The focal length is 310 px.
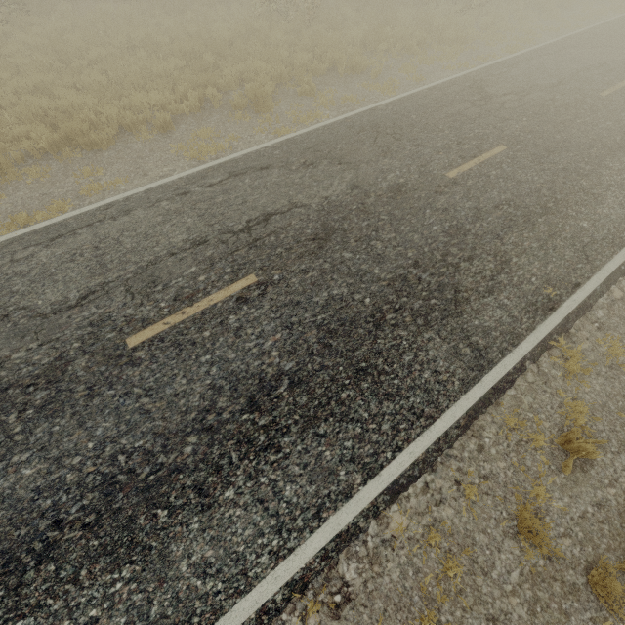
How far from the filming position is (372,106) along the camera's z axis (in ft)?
30.0

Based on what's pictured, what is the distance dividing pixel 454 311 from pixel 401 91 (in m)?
8.55

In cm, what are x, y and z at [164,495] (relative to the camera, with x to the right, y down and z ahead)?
(-176, 218, 371)

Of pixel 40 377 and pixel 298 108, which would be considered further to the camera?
pixel 298 108

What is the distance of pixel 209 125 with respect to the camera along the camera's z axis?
8609 millimetres

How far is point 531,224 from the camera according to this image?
21.4ft

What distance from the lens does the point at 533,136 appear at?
8328 mm

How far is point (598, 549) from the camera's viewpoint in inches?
149

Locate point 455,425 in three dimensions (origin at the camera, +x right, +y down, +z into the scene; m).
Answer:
(2.00, 1.58, 4.38)

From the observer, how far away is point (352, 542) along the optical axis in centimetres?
370

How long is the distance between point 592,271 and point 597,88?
28.0ft

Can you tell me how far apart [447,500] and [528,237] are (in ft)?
17.2

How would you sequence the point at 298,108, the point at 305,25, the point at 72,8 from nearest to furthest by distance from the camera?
1. the point at 298,108
2. the point at 305,25
3. the point at 72,8

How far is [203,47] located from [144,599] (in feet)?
46.6

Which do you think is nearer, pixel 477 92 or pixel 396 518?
pixel 396 518

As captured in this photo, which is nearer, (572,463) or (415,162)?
(572,463)

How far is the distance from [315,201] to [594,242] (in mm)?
5742

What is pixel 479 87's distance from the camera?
9.95 meters

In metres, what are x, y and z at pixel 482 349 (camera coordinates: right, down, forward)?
(2.71, 0.58, 4.97)

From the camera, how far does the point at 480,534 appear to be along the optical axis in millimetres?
3814

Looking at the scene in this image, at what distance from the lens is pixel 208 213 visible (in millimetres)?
6352

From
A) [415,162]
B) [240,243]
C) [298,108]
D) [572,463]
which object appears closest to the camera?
[572,463]

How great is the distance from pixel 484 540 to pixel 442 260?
429cm
